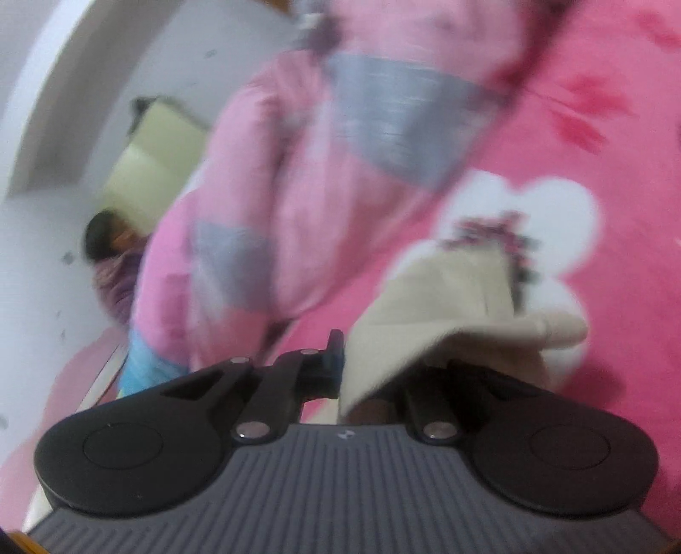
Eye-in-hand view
Looking at the spot at pixel (399, 141) and the spot at pixel (218, 320), the camera sits closer to the spot at pixel (399, 141).
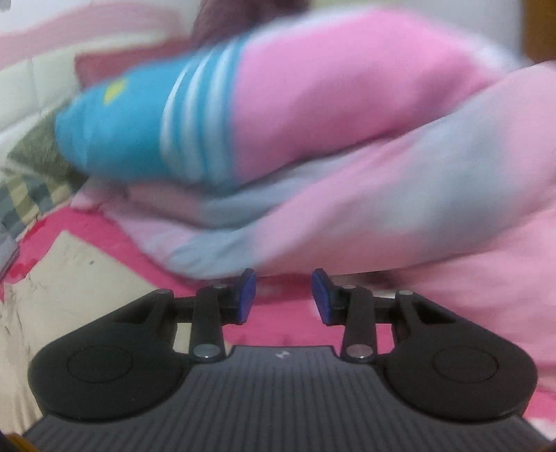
Looking at the spot at pixel (395, 369) and the spot at pixel (171, 156), the camera sits closer to the spot at pixel (395, 369).
